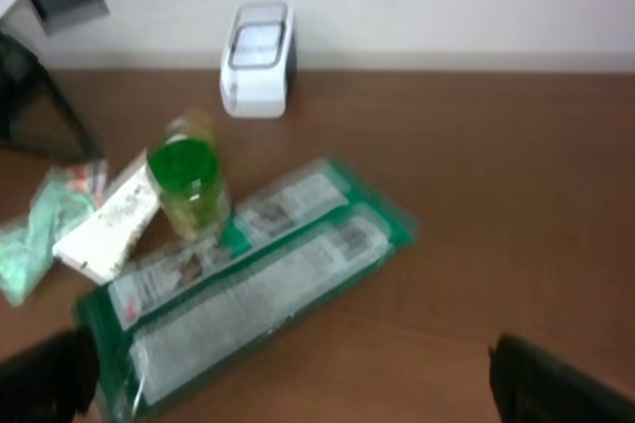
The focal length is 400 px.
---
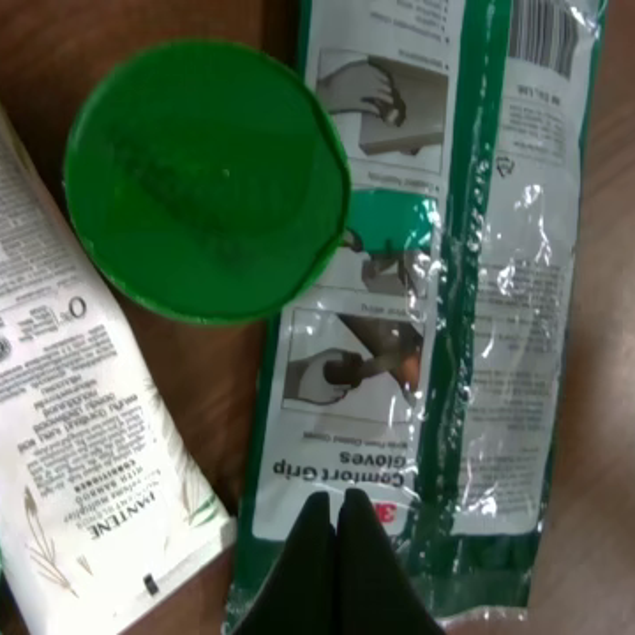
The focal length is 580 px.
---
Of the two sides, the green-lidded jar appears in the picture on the left.
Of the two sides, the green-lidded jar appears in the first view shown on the left.
